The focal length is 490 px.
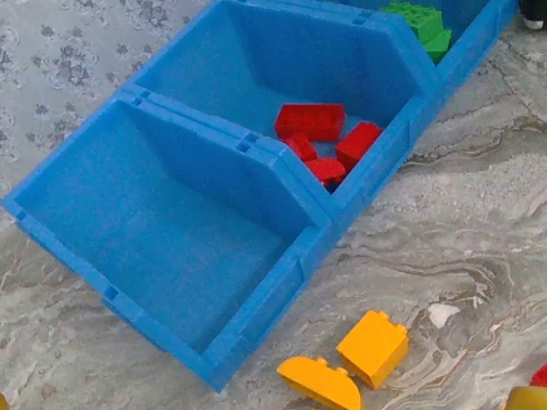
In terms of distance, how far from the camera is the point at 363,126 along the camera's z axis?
45.4cm

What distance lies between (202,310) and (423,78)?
27.2 cm

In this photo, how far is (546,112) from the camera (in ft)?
1.487

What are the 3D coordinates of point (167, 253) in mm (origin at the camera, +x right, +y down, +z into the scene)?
(-103, 48, 471)

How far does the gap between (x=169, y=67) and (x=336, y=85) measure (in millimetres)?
165

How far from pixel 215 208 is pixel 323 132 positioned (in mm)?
130

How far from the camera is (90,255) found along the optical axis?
0.477m

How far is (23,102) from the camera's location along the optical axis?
0.534 m

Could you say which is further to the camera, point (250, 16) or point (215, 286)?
point (250, 16)

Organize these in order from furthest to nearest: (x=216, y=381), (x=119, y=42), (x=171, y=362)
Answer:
(x=119, y=42) > (x=171, y=362) > (x=216, y=381)

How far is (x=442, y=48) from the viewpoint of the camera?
48.9 cm

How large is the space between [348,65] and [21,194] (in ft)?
1.025

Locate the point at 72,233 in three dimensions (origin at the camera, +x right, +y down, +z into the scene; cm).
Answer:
(-19.6, 2.8, 46.8)

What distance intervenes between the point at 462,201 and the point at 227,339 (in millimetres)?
229

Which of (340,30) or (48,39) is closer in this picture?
(340,30)

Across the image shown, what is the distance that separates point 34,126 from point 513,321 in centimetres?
51.9

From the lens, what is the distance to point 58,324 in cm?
46.3

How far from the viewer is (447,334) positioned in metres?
0.360

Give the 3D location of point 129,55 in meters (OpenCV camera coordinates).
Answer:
(-0.171, -0.177, 0.586)

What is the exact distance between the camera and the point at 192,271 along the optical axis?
0.452 metres

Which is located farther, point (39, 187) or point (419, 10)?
point (419, 10)

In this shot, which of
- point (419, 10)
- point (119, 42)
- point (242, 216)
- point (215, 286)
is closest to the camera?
point (215, 286)

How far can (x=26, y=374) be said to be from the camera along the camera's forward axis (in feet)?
1.438
